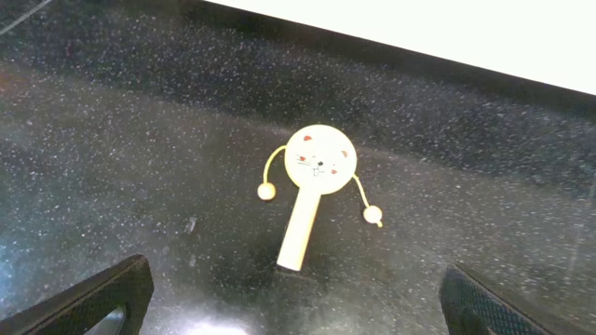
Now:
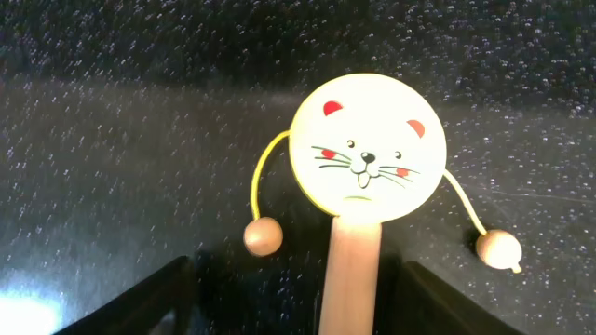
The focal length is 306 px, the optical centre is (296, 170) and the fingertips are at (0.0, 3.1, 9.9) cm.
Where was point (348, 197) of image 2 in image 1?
[307, 179]
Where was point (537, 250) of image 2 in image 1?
[393, 220]
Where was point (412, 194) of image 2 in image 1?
[336, 181]
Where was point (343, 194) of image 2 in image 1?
[305, 177]
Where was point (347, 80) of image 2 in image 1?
[317, 127]
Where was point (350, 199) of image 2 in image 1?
[308, 180]
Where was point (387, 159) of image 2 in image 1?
[328, 165]
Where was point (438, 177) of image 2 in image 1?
[349, 176]
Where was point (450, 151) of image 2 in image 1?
[360, 168]
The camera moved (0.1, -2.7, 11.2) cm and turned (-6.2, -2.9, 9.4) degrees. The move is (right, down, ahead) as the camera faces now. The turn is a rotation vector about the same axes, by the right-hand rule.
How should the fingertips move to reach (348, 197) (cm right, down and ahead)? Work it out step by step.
Match in image 1: (307, 179)
Lens distortion: small
Without the rotation = (307, 179) rotated by (6.2, 2.9, -9.4) degrees = (321, 143)
Shift in y = 143 - 197 = -54 px
Pixels from centre = 143 - 170 = -27 px
Depth = (focal length * move down - pixels from centre * move ahead) / shift = (306 * (-2.7) - (-27) * 11.2) / (-54) = (-826.2 - (-302.4)) / (-54) = -523.8 / (-54) = 9.7 cm
Right of the camera = (x - centre x) * depth / focal length = (348 - 296) * 9.7 / 306 = 1.6 cm
Down from the camera = (y - centre y) * depth / focal length = (197 - 170) * 9.7 / 306 = 0.9 cm
From the fingertips = (right, down, depth) - fingertips = (1.6, 0.9, 9.7) - (0.0, 3.1, 9.9) = (1.6, -2.2, -0.2) cm
If I closed now, would that point be between the fingertips? no
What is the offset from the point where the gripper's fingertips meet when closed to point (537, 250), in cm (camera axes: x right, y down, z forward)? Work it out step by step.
Match in image 1: (393, 220)
Lens distortion: small
Without the rotation = (393, 220) rotated by (6.2, 2.9, -9.4) degrees = (414, 169)
Shift in x = 414 - 537 = -123 px
Pixels from centre = 414 - 296 = 118 px
Depth = (focal length * move right - pixels from centre * move ahead) / shift = (306 * 0.1 - 118 * 11.2) / (-123) = (30.6 - 1321.6) / (-123) = -1291 / (-123) = 10.5 cm
Right of the camera = (x - centre x) * depth / focal length = (537 - 296) * 10.5 / 306 = 8.3 cm
Down from the camera = (y - centre y) * depth / focal length = (250 - 170) * 10.5 / 306 = 2.7 cm
From the fingertips = (right, down, depth) - fingertips = (8.3, 2.7, 10.5) - (0.0, 3.1, 9.9) = (8.3, -0.4, 0.6) cm
If I closed now, would that point be between the fingertips? no
